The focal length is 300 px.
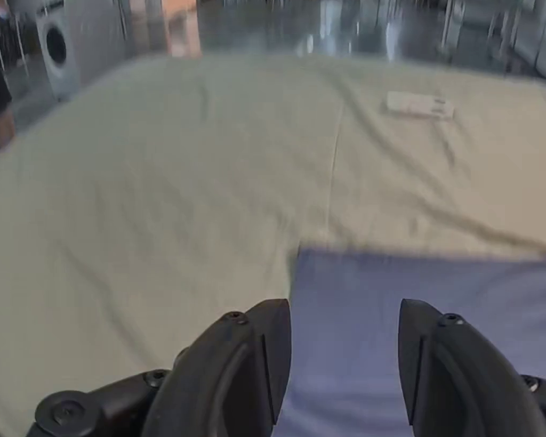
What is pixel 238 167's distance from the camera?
18.78 inches

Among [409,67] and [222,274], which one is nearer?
[222,274]

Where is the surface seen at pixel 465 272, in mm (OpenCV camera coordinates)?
(215, 70, 297)

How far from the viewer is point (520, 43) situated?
261.2 cm

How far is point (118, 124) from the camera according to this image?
640 millimetres

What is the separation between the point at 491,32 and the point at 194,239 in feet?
17.082

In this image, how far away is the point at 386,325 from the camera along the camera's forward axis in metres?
0.274

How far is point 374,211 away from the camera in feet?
1.256

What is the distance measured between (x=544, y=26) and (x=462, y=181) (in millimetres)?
3750

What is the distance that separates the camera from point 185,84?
0.775 m

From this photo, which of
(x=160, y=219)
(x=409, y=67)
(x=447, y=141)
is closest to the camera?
(x=160, y=219)

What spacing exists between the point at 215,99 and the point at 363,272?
1.789 ft

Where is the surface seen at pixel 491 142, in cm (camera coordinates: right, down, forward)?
(42.5, -14.2, 47.2)

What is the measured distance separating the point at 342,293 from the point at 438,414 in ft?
0.799

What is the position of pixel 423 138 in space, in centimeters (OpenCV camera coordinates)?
(27.4, -14.5, 49.5)

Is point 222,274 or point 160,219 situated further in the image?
point 160,219

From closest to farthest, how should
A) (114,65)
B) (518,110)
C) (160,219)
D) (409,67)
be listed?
1. (160,219)
2. (518,110)
3. (409,67)
4. (114,65)

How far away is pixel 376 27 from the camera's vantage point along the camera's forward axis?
11.367ft

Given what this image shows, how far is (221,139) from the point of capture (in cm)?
54.2

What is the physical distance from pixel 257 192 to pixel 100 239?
0.237 metres

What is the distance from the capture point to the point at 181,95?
71.8cm

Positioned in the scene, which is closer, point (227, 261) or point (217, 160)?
point (227, 261)

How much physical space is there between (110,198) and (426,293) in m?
0.466
